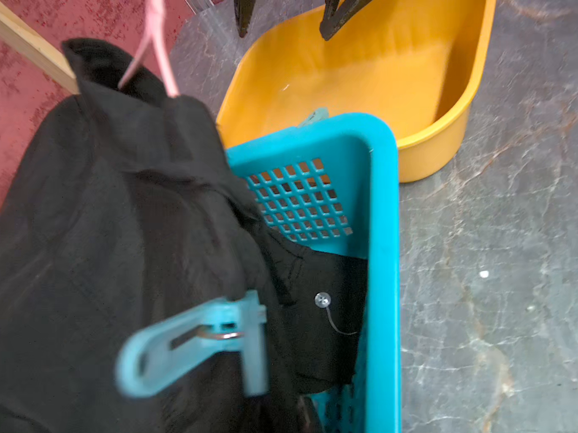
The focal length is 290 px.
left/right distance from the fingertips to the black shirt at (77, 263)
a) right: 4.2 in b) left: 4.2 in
b

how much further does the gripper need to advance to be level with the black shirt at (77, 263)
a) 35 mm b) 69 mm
b

